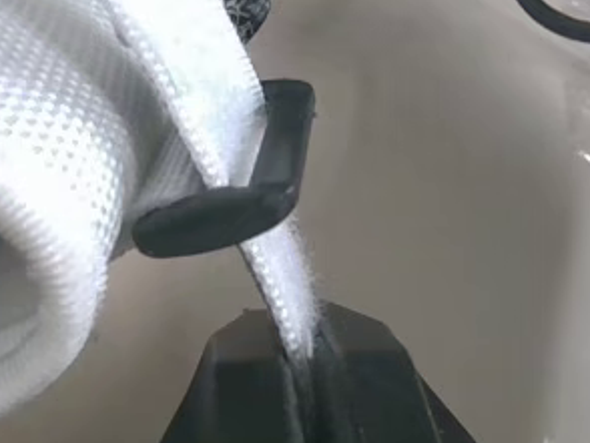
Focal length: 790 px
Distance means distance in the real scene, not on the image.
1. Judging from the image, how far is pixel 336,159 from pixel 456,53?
11 cm
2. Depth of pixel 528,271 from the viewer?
23 cm
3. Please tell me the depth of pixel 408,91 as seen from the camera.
27 cm
